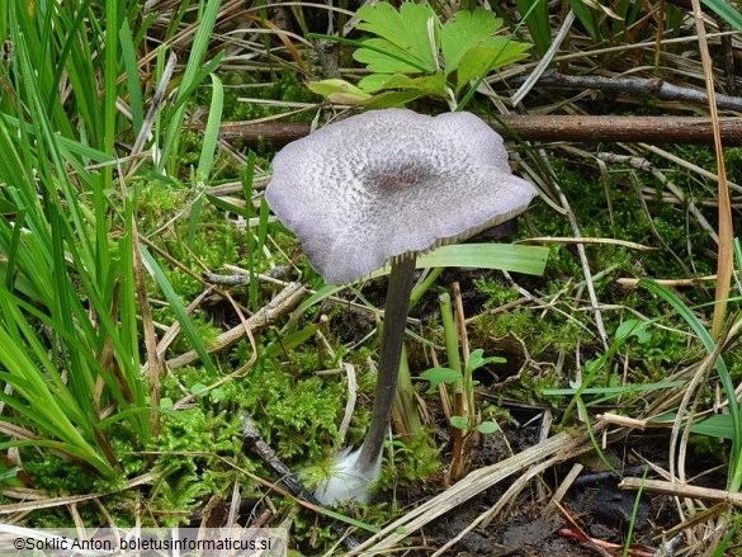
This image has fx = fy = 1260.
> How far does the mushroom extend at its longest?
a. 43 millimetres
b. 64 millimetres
b. 64 millimetres
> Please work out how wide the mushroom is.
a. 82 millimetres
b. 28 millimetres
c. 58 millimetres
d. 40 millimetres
d. 40 millimetres
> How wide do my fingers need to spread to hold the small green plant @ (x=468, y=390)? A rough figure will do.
14 millimetres
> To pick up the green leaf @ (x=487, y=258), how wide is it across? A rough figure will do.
5 millimetres
